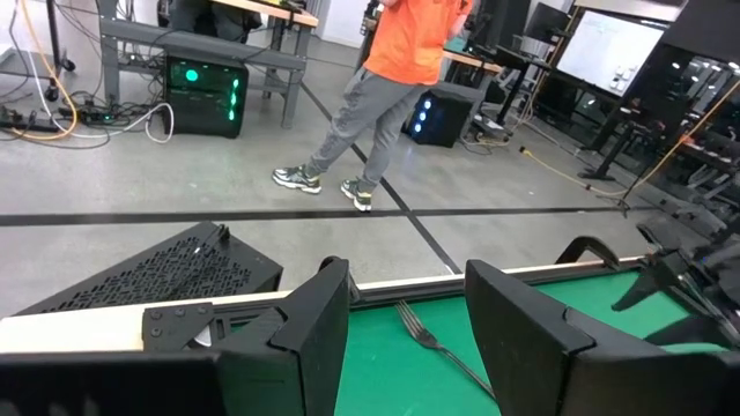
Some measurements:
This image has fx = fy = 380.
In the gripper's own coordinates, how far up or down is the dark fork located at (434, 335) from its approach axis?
Move 24.6 cm down.

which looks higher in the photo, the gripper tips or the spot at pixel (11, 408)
The gripper tips are higher in the photo.

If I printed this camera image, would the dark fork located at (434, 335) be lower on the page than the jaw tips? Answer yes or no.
Yes.

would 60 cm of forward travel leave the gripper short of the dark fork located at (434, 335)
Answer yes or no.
no

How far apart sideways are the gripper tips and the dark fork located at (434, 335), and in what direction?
Should be 6.3 cm right.

